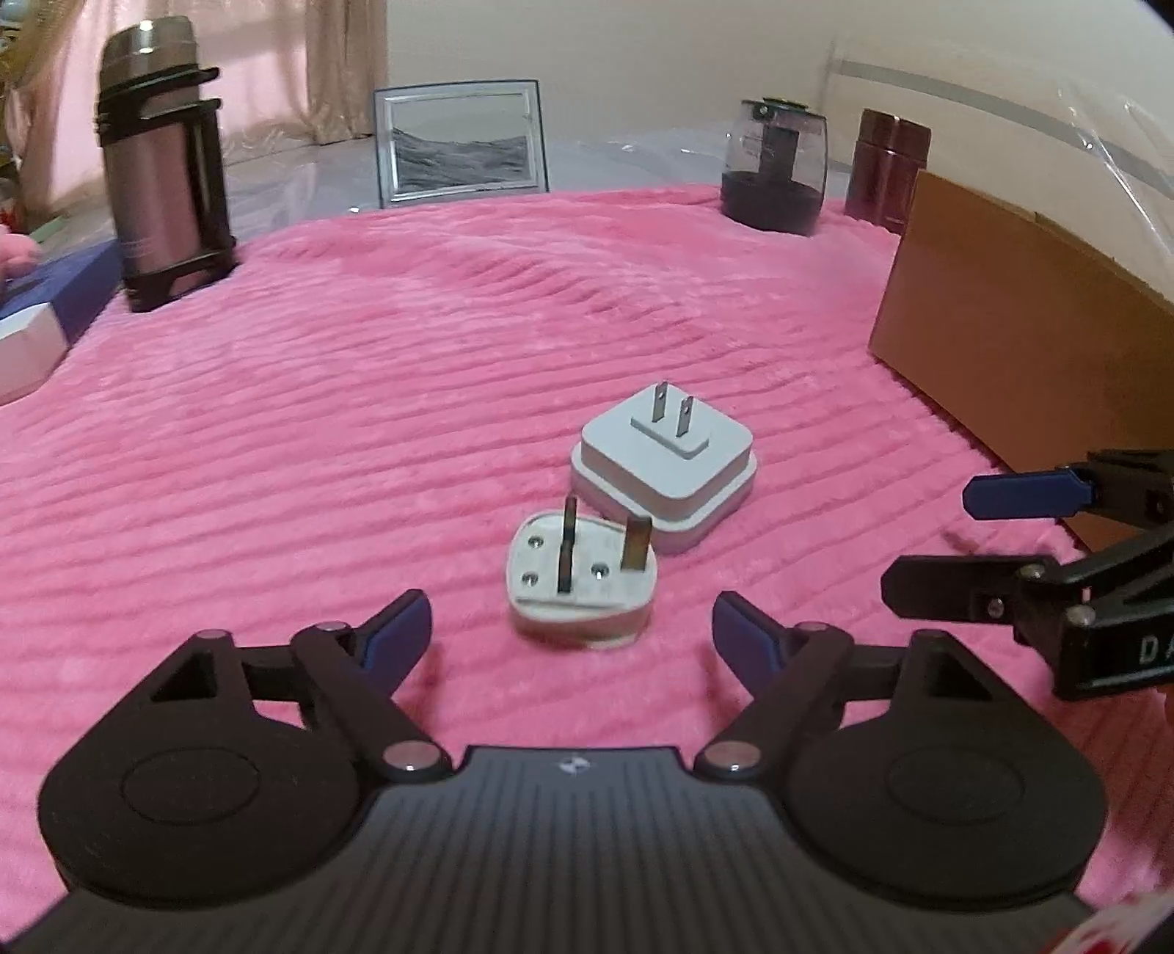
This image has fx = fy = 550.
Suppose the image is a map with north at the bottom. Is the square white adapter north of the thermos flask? Yes.
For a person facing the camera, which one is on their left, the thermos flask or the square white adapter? The square white adapter.
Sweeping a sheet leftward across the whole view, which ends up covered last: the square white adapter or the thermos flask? The thermos flask.
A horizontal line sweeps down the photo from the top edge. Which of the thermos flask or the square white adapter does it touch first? The thermos flask.
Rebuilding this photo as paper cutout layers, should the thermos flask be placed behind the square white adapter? Yes.
